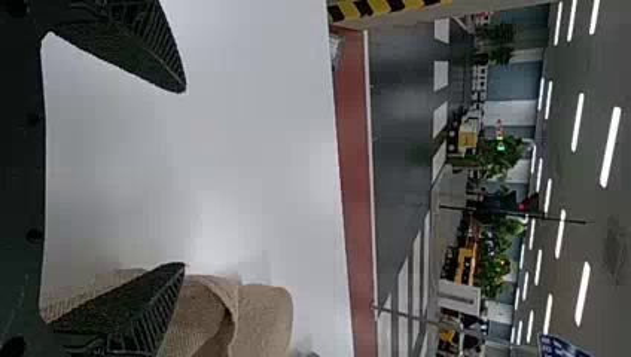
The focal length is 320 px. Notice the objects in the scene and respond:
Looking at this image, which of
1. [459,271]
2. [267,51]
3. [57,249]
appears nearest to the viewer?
[57,249]

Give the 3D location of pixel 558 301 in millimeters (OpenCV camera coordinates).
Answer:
(5106, 2610, 6698)

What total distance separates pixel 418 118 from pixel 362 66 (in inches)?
98.29

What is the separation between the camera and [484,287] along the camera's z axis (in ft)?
28.077

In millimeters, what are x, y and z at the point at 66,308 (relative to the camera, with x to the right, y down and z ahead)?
(-168, 89, 214)

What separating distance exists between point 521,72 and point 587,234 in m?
8.497

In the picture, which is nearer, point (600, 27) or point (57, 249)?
point (57, 249)

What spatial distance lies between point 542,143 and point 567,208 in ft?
15.273

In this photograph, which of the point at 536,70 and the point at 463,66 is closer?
the point at 463,66

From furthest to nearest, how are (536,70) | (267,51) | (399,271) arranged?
1. (536,70)
2. (399,271)
3. (267,51)

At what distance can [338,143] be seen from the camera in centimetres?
248.7

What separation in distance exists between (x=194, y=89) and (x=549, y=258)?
9.708 meters

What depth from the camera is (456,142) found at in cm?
807.9

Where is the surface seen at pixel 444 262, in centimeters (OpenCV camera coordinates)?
(320.2, 213.1, 800.3)

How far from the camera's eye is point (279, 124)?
0.417 meters

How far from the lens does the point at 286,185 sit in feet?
1.447

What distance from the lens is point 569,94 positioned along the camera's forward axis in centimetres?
784.9

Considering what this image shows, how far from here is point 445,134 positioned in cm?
757.5

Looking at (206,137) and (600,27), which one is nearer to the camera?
(206,137)

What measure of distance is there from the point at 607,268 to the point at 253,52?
243.73 inches

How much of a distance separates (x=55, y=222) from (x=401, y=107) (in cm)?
413.9

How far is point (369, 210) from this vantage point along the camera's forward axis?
322.1 centimetres

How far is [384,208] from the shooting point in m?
3.669
